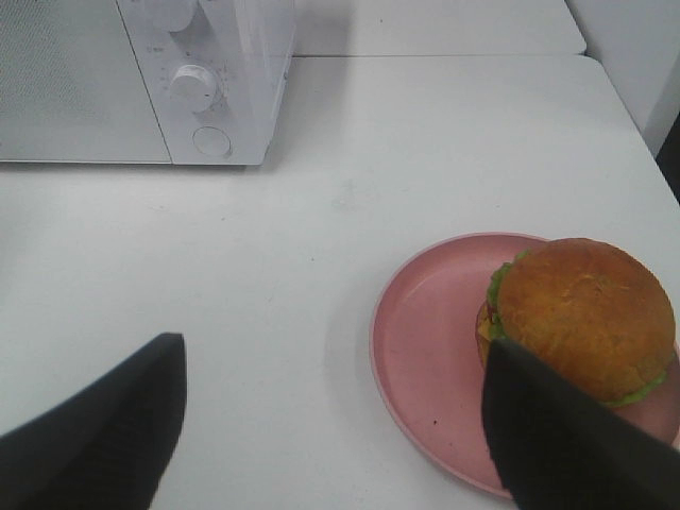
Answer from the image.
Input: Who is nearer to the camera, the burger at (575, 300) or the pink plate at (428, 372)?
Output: the burger
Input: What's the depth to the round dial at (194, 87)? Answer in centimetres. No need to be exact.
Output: 44 centimetres
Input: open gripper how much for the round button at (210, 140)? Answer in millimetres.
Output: 34 millimetres
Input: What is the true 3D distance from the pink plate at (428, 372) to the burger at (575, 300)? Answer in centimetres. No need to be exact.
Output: 12 centimetres
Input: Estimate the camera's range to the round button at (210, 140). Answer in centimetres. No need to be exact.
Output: 50 centimetres
